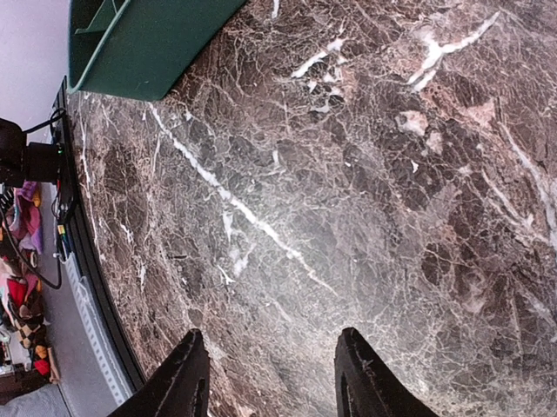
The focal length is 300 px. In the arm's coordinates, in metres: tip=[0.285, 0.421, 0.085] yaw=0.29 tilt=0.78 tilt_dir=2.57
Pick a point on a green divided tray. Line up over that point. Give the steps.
Green divided tray: at (132, 47)
Going straight down, the gripper lands at: (271, 359)
Error right in the image: about -0.116 m
Error up in the image: about 0.177 m
Image right, in the arm's axes = (cos(yaw), sin(yaw)) = (cos(0.29), sin(0.29)) = (0.958, 0.286)
Image up, in the arm's axes = (-sin(yaw), cos(yaw)) = (-0.286, 0.958)
Move = error right * image right + error up * image up = -0.116 * (0.958, 0.286) + 0.177 * (-0.286, 0.958) = (-0.162, 0.136) m
Goal = tip + move = (0.285, 0.421) + (-0.162, 0.136) = (0.123, 0.557) m
Distance to move = sqrt((-0.162)^2 + 0.136^2) = 0.212 m
Already lined up (within 0.02 m)? 0.212 >= 0.02, so no
